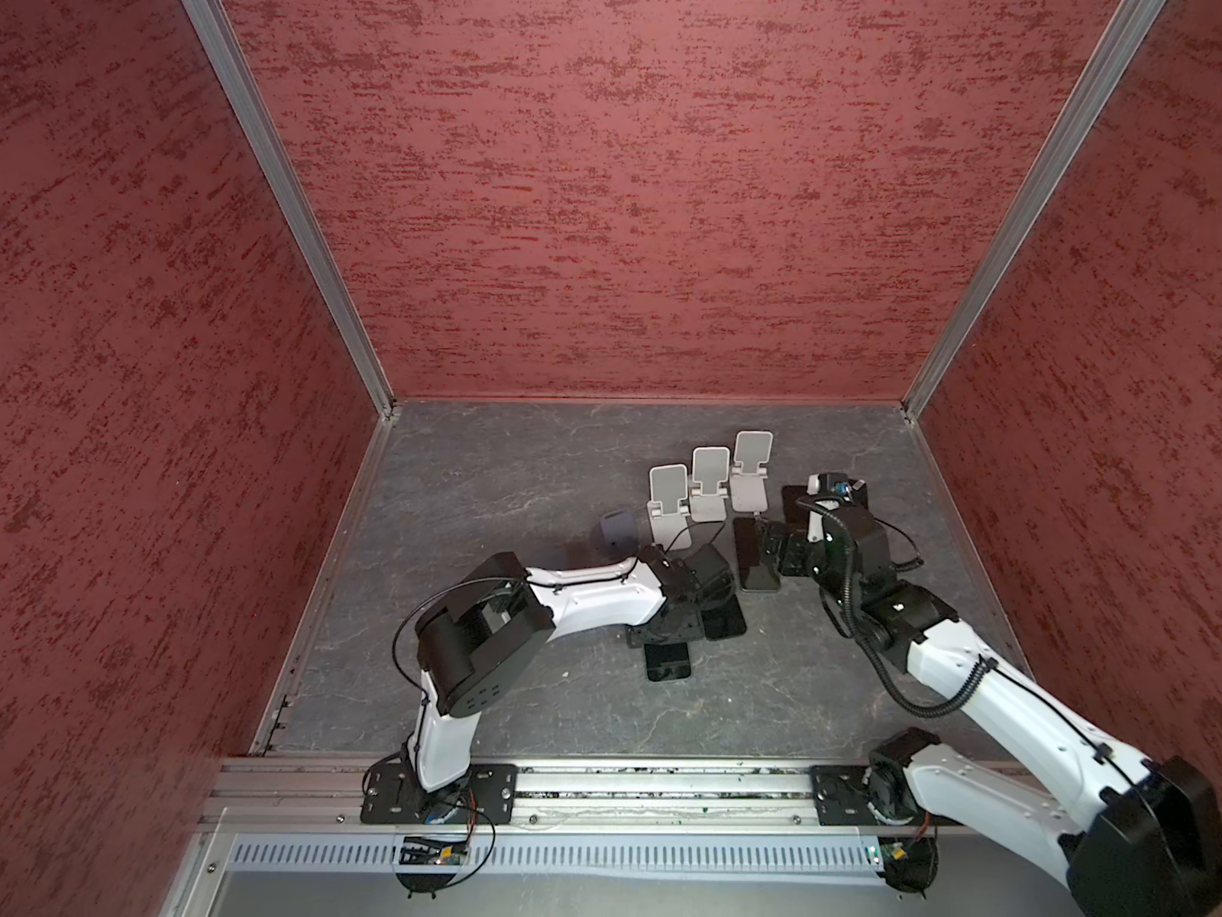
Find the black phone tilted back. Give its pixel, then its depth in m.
(735, 622), 0.904 m
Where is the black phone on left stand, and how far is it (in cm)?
(744, 557), 98.0 cm
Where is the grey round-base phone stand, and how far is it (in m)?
(617, 529), 0.955 m
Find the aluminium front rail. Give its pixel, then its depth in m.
(270, 793), 0.766 m
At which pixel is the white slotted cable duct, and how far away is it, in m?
(791, 853), 0.718 m
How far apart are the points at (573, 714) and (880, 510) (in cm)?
67.8
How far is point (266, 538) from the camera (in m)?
0.867
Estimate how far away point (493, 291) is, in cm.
104.3
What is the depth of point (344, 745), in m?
0.797
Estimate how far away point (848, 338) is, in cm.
113.2
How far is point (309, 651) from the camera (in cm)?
90.3
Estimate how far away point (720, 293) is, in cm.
104.5
